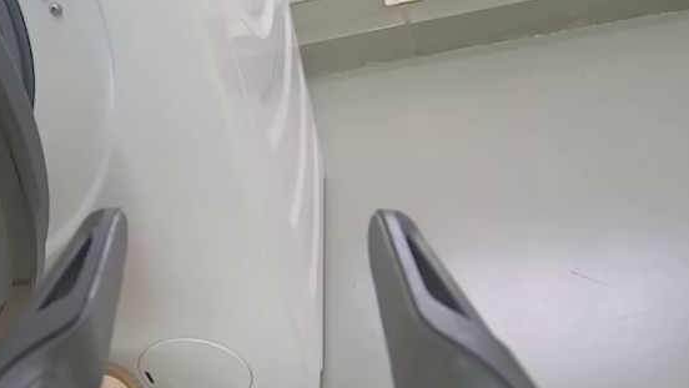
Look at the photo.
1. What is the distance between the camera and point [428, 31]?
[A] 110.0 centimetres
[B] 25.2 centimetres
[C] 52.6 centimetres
A
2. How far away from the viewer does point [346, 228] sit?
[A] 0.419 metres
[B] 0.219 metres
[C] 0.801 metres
C
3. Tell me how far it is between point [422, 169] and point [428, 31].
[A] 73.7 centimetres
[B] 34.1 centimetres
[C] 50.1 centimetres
B
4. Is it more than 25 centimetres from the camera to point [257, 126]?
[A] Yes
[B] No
A
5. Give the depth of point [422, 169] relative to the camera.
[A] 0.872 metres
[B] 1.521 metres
A
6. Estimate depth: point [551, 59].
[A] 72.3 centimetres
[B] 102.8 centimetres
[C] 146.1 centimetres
B
